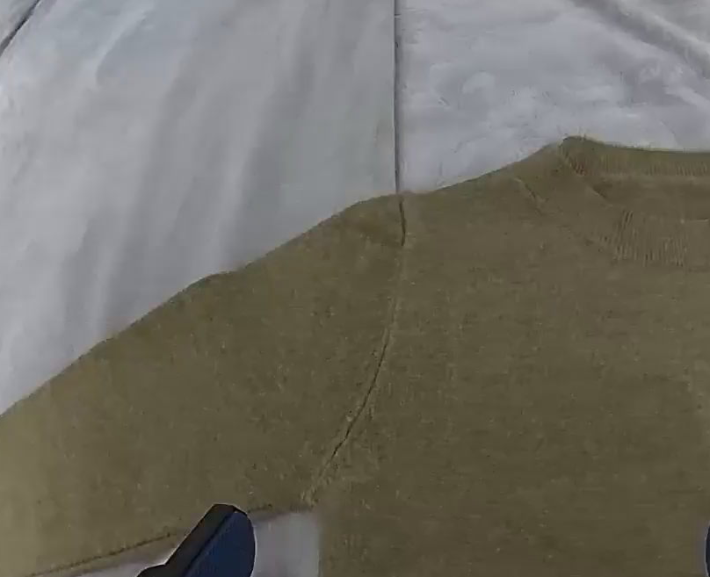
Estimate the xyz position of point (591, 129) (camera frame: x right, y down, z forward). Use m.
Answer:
(0.154, -0.112, 0.332)

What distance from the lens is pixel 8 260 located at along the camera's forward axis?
406 mm

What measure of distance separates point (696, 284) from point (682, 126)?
125 mm

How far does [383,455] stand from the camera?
269mm

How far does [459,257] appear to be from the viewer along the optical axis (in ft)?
1.029

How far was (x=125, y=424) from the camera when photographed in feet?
1.019

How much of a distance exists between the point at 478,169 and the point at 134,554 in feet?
1.048

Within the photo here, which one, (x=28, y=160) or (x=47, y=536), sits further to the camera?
(x=28, y=160)

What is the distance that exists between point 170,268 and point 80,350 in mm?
87

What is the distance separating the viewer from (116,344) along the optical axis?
1.109ft

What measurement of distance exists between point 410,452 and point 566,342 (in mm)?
101

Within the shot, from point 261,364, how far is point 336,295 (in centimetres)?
5.9

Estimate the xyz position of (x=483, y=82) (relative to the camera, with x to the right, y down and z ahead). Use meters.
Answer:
(0.089, -0.156, 0.378)

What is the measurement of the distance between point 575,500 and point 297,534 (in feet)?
0.467

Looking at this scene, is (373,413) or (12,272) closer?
(373,413)

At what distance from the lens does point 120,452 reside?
0.993ft

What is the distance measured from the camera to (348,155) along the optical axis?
0.370 m

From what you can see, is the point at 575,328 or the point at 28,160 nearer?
the point at 575,328

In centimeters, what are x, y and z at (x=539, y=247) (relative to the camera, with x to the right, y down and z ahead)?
(10.7, -2.5, 30.4)

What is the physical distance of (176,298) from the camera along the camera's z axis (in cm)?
34.2

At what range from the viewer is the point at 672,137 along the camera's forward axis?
0.312m
